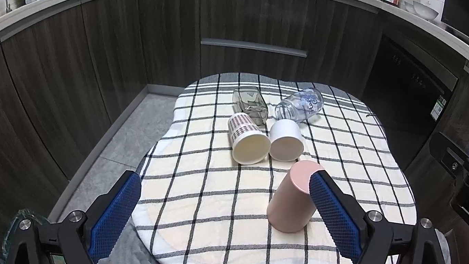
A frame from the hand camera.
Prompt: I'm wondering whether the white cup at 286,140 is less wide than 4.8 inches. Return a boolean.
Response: true

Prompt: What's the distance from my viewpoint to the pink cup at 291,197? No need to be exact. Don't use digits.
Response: ten inches

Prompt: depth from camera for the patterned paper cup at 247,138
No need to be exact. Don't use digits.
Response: fourteen inches

